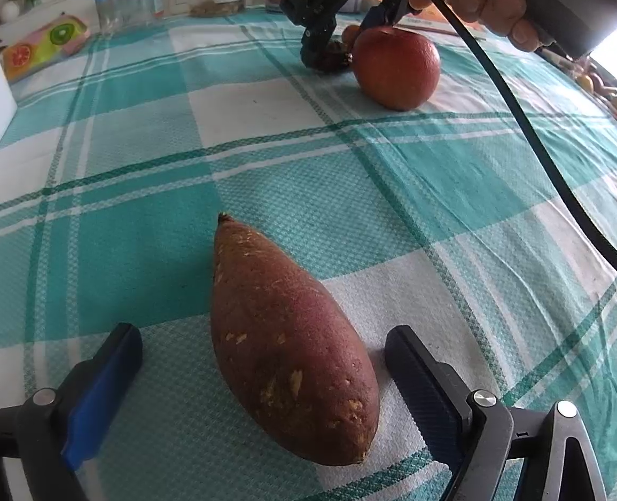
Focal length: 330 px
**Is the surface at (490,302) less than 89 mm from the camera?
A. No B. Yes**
A.

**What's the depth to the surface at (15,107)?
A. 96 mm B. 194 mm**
B.

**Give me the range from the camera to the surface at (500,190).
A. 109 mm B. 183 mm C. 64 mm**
B.

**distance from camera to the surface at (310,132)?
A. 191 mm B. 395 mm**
A.

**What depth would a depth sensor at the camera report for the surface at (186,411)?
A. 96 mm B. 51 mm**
A.

